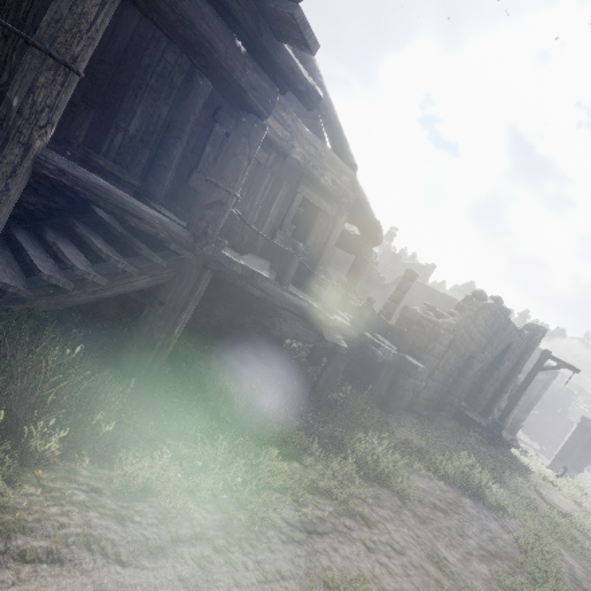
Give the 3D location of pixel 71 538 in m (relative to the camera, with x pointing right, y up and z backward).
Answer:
(-1.49, -1.62, -2.73)

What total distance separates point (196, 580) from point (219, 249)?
4148 mm

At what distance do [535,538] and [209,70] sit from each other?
10067 millimetres

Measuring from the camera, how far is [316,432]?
7.69 metres

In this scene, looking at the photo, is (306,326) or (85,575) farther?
(306,326)

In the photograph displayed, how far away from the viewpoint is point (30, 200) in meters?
6.49

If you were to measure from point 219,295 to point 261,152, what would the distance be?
10.0 ft

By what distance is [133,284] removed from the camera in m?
5.56

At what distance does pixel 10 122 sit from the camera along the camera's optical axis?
13.9ft

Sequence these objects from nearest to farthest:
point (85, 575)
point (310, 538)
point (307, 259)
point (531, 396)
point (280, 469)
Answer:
point (85, 575) < point (310, 538) < point (280, 469) < point (307, 259) < point (531, 396)

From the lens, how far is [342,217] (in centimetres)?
1100

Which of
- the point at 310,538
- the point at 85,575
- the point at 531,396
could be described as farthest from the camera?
the point at 531,396

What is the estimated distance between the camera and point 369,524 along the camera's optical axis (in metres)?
5.10

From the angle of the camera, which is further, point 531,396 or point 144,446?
point 531,396

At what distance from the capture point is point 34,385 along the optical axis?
3.60 metres

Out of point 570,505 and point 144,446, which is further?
point 570,505

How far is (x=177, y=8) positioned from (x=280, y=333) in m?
4.64

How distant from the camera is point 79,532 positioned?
9.20ft

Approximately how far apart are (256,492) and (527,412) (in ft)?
125

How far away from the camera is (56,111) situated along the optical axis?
444cm

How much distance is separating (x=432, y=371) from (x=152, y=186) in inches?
441

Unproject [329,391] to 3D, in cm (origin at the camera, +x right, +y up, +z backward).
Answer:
(79, -226, -973)

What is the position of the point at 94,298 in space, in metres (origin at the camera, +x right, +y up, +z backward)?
(-2.44, -0.06, -5.30)
